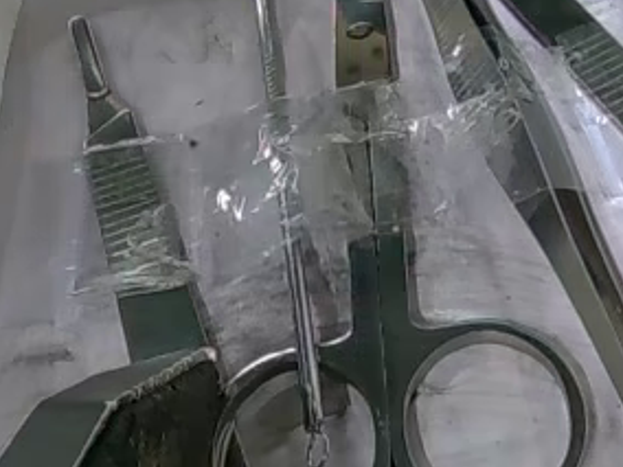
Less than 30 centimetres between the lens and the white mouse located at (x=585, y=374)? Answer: I can't see the white mouse here.
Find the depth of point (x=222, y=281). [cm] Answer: 12.1 centimetres
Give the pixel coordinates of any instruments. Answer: (x=393, y=240)
